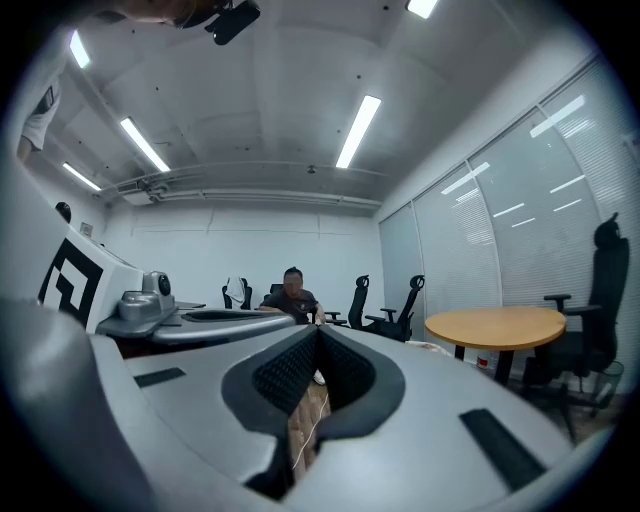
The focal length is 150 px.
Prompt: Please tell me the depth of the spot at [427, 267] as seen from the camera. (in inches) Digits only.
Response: 75.1

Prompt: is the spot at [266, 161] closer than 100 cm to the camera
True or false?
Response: False.

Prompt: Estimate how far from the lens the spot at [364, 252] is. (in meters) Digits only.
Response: 3.237

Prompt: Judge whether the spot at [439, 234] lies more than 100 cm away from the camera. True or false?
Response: True.

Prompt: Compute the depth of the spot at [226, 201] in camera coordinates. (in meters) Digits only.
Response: 3.038

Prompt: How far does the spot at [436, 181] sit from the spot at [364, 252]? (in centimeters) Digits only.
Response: 195.8

